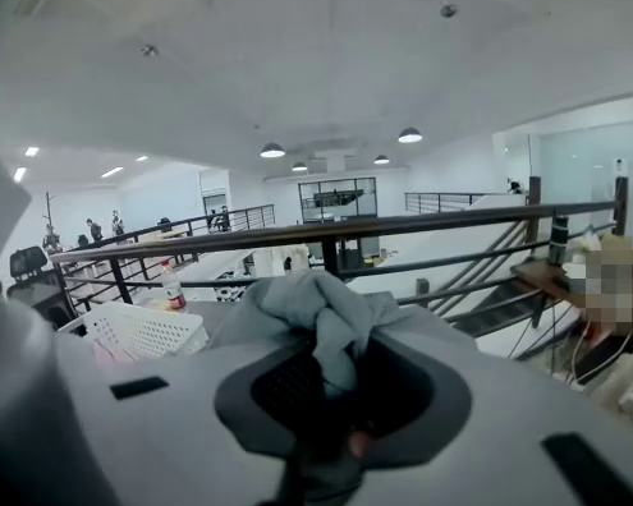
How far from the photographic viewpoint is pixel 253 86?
9.295 ft

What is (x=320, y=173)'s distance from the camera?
6.586m

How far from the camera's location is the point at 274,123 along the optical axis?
4.228 m

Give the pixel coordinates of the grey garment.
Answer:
(308,307)

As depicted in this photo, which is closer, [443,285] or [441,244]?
[441,244]

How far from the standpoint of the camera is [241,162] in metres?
4.996

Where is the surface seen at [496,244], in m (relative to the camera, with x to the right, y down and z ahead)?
(2.421, -0.047, 1.944)

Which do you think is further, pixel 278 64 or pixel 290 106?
pixel 290 106

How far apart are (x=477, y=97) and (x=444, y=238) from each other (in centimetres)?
289.4

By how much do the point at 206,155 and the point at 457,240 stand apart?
4854mm

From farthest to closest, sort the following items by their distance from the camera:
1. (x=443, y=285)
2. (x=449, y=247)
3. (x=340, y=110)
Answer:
(x=340, y=110) → (x=443, y=285) → (x=449, y=247)

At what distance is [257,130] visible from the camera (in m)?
4.476

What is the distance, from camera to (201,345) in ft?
0.938

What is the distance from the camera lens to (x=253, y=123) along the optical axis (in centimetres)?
409.7

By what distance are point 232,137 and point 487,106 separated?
5569mm

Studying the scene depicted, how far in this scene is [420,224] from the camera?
71.1 cm

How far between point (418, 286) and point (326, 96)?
4.082m

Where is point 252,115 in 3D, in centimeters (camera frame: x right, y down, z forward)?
(-158.5, -308.9, 377.6)
